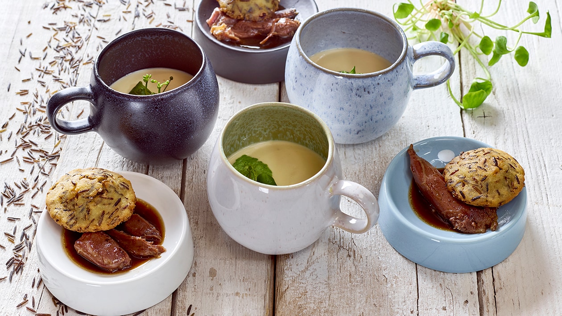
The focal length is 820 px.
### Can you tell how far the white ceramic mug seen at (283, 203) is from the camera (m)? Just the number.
0.575

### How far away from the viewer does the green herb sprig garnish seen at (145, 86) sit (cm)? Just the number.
66.5

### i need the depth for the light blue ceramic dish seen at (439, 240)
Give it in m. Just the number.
0.605

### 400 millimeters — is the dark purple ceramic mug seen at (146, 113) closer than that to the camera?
no

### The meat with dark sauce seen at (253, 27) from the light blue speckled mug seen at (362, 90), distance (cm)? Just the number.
15.8

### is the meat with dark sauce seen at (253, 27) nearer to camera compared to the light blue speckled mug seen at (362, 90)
no

